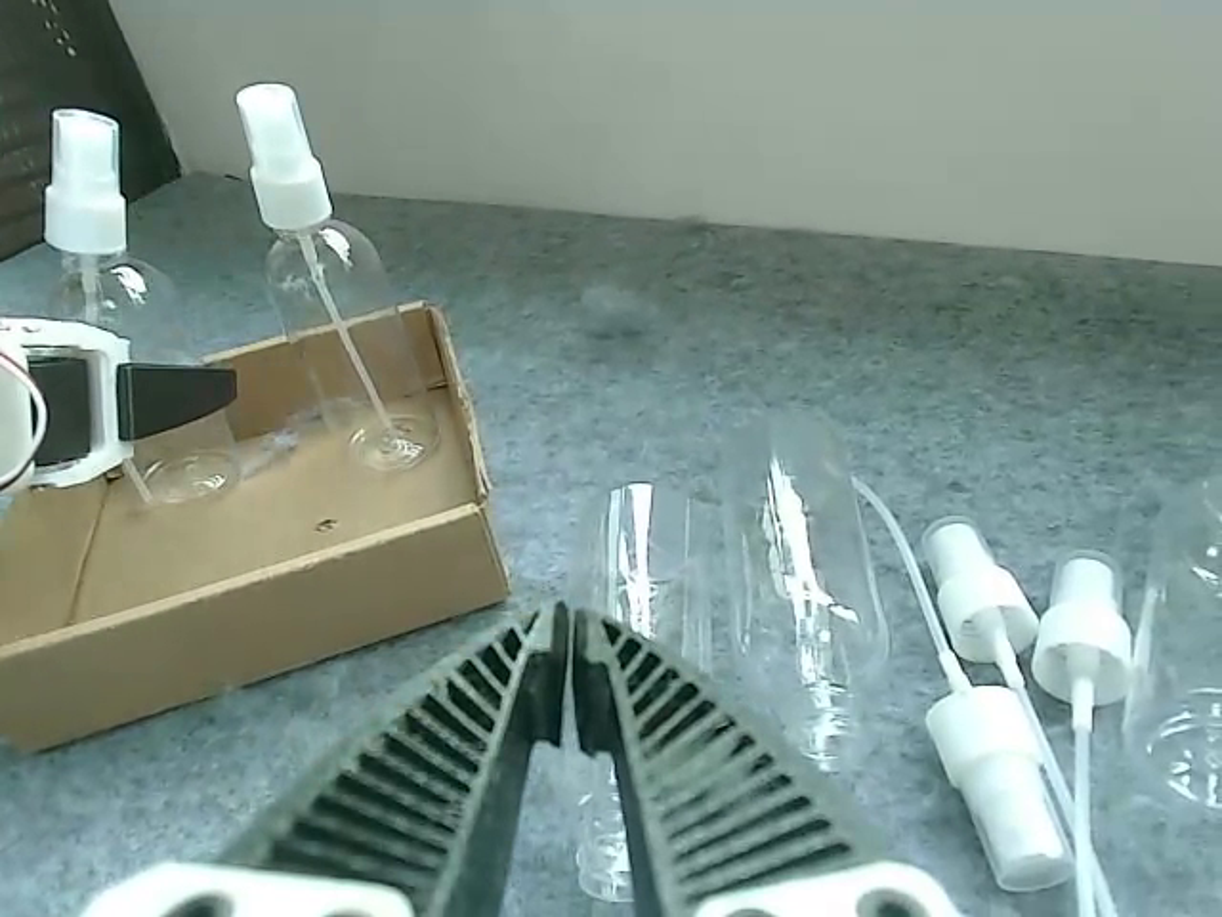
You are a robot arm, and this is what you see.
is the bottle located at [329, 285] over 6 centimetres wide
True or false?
False.
